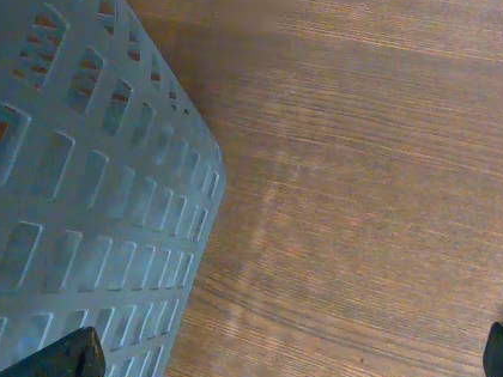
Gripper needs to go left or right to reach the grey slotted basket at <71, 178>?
Left for the grey slotted basket at <71, 178>.
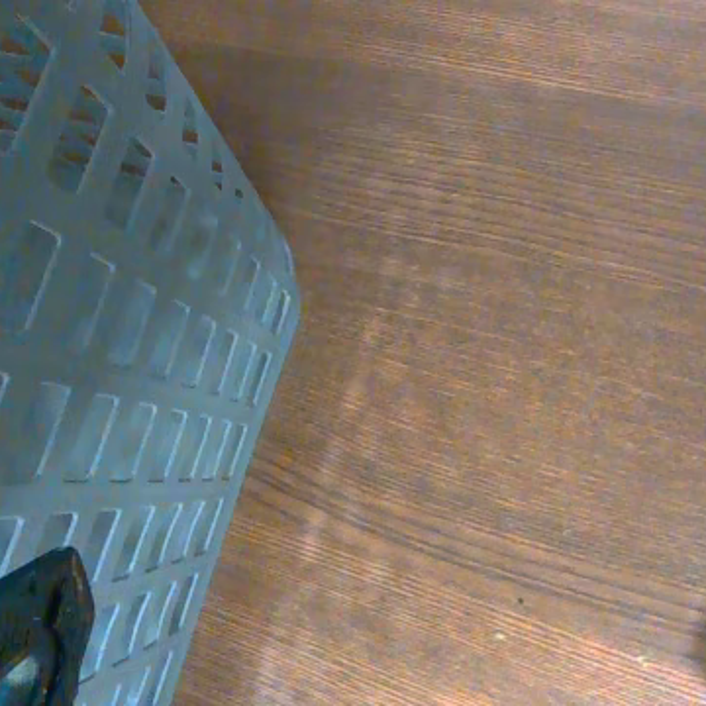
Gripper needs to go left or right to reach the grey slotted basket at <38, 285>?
Left for the grey slotted basket at <38, 285>.
